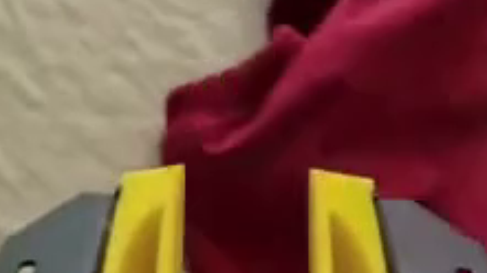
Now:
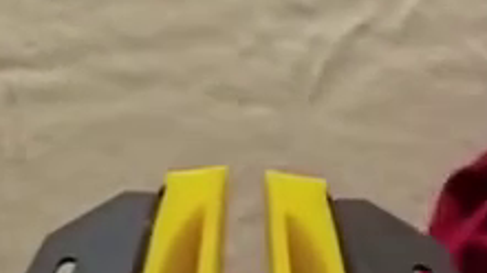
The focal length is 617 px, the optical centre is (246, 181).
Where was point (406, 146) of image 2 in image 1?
out of view
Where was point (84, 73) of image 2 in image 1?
out of view
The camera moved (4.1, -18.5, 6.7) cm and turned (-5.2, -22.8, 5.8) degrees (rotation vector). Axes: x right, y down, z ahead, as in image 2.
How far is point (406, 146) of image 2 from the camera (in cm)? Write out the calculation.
Match in image 1: out of view, so can't triangulate
Depth by eye ≈ 25.2 cm
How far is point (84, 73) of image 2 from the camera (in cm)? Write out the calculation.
Match in image 1: out of view, so can't triangulate
Depth by eye ≈ 24.8 cm
